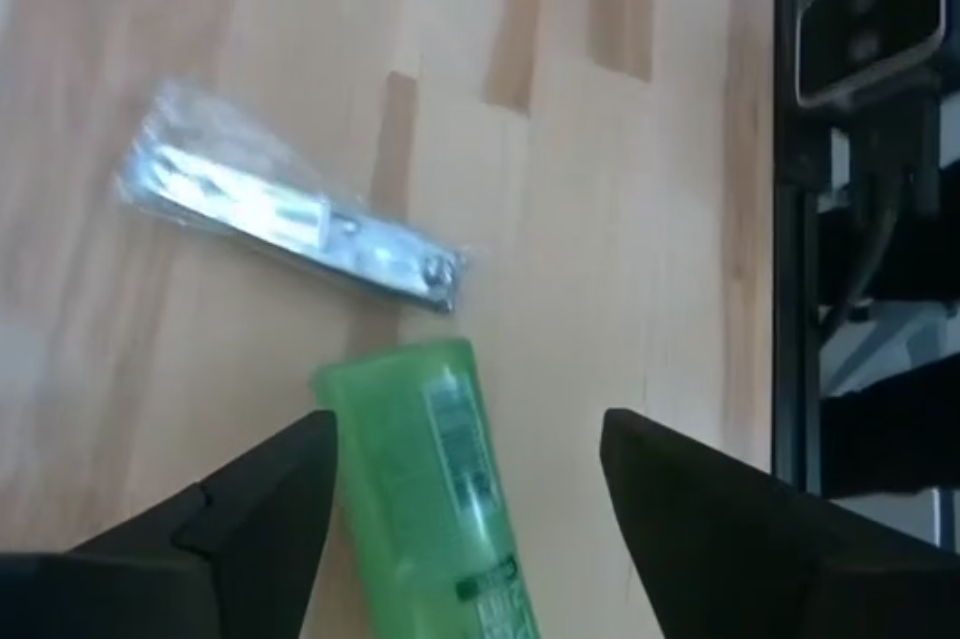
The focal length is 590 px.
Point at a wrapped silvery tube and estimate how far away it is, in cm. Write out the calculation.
Location: (296, 201)
Opposite edges: (138, 134), (462, 267)
Apparent size = sqrt((462 - 138)^2 + (267 - 134)^2) = 350 px
Physical size: about 8.5 cm
Depth = focal length * physical size / apparent size = 590 * 8.5 / 350 = 14.3 cm
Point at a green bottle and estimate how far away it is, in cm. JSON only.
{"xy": [430, 478], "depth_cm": 12.4}
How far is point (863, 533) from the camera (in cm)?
6.2
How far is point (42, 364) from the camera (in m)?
0.127
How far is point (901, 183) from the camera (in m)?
0.183
